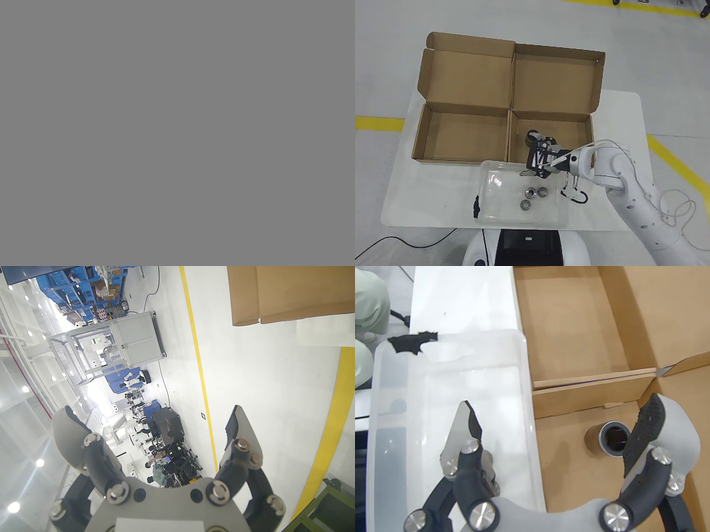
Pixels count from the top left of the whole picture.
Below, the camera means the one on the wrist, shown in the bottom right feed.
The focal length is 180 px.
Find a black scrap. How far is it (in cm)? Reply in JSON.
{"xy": [411, 341], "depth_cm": 23.0}
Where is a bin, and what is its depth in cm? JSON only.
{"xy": [447, 384], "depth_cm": 31.3}
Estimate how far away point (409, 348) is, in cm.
23.9
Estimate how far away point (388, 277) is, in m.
0.983
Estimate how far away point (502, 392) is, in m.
0.318
